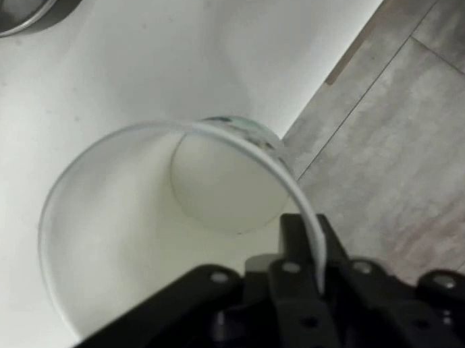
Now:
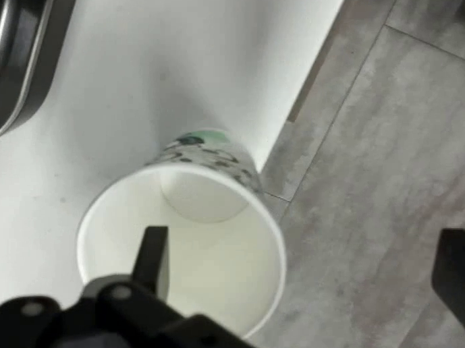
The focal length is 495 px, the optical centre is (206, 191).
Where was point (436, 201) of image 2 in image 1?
[428, 222]
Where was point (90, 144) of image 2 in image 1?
[116, 62]
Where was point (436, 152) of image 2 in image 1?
[437, 173]
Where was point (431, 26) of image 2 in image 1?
[455, 47]
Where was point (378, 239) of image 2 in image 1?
[363, 250]
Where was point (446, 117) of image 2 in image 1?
[453, 140]
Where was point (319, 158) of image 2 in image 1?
[321, 159]
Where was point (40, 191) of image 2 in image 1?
[54, 104]
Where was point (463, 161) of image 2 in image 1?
[461, 187]
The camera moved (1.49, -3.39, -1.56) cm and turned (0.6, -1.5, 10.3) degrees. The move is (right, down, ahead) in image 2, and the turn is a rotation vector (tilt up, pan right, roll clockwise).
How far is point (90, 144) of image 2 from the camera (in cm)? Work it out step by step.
In image 1: (116, 62)
Lens distortion: small
Corrected for the turn = (116, 62) rotated by (-0.6, 1.5, -10.3) degrees = (109, 85)
Shift in y = 85 − 144 = -59 px
Pixels from centre = 85 − 191 = -106 px
Depth = (focal length × move down − pixels from centre × move ahead) / shift = (495 × (-3.39) − (-106) × (-1.56)) / (-59) = (-1678.05 − 165.36) / (-59) = -1843.41 / (-59) = 31.2 cm
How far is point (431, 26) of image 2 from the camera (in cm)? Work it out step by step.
In image 1: (455, 47)
Lens distortion: small
Corrected for the turn = (455, 47) rotated by (-0.6, 1.5, -10.3) degrees = (441, 7)
Shift in y = 7 − 26 = -19 px
Pixels from centre = 7 − 191 = -184 px
Depth = (focal length × move down − pixels from centre × move ahead) / shift = (495 × (-3.39) − (-184) × (-1.56)) / (-19) = (-1678.05 − 287.04) / (-19) = -1965.09 / (-19) = 103.4 cm
